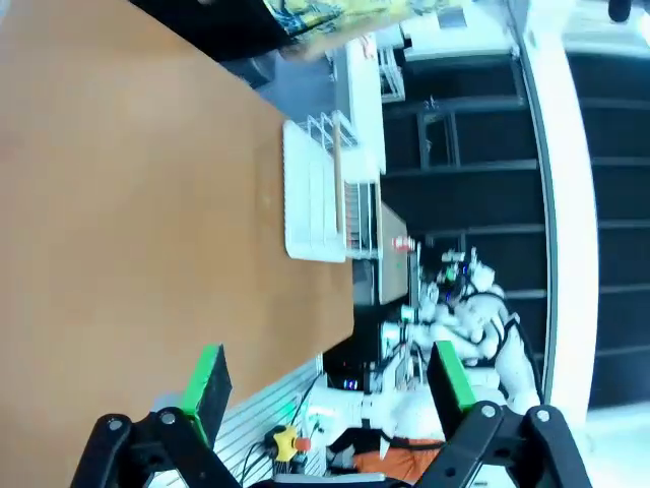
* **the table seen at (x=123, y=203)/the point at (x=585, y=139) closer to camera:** the table seen at (x=123, y=203)
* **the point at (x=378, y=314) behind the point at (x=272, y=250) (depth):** 1.45 m
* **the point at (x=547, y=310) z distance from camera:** 4.17 m
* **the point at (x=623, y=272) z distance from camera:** 3.68 m
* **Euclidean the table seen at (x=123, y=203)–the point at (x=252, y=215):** 0.31 m
